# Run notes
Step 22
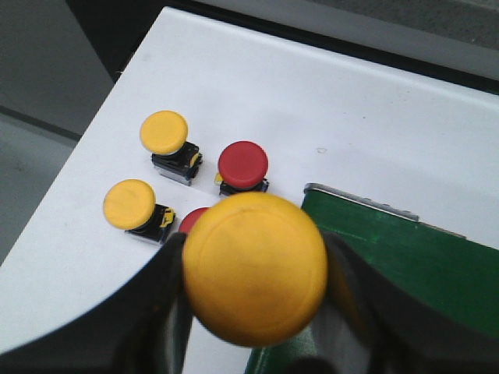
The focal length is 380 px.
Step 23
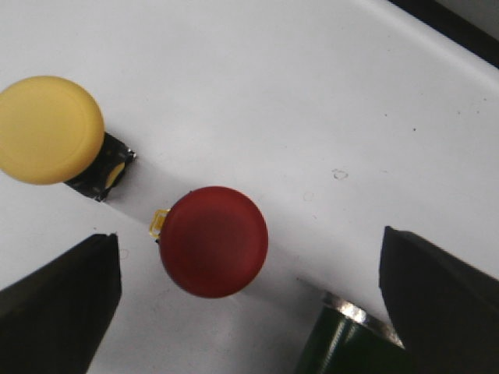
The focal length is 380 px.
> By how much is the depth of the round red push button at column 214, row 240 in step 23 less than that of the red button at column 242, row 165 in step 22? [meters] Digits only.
0.151
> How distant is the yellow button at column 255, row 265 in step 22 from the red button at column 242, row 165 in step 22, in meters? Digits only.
0.188
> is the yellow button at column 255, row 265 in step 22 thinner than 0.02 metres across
No
